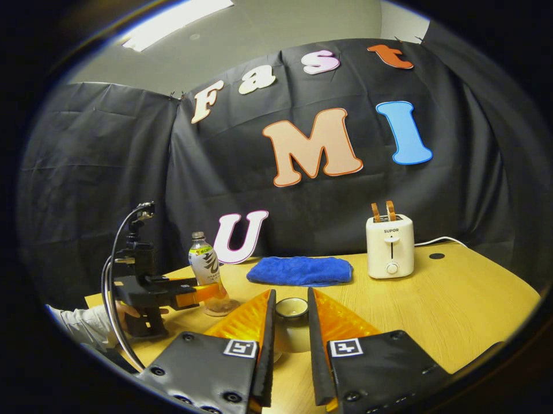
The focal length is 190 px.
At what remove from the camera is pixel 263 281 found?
54.1 cm

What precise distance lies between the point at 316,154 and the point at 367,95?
40.3 centimetres

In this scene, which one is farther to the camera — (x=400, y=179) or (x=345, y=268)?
(x=400, y=179)

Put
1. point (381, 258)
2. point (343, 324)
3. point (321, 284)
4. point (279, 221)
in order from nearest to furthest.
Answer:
point (343, 324) → point (381, 258) → point (321, 284) → point (279, 221)

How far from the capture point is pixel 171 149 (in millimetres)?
1136

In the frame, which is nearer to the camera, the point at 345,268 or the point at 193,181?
the point at 345,268

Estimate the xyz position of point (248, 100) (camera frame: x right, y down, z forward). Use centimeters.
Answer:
(-16.8, -66.4, 85.9)

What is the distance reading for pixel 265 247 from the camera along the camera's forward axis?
84.3cm

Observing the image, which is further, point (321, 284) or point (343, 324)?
point (321, 284)

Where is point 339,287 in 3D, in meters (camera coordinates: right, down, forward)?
(0.164, 0.245, 0.432)

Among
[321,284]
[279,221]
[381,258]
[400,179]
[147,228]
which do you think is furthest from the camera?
[147,228]

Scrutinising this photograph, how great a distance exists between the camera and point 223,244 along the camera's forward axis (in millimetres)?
840

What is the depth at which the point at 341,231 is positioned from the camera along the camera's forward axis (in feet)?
2.258

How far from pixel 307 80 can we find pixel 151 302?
109.1cm

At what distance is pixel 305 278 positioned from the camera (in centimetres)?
49.6

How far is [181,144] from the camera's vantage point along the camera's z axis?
109.0cm

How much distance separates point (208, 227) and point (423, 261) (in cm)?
100.8

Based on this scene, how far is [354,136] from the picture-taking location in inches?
25.24

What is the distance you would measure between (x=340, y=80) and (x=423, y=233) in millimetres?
854

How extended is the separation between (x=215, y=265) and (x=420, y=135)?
2.776 ft

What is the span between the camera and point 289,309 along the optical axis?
12.2 centimetres

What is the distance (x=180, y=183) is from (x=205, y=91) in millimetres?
797

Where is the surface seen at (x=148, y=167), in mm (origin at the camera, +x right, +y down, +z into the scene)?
(-842, -298, 977)
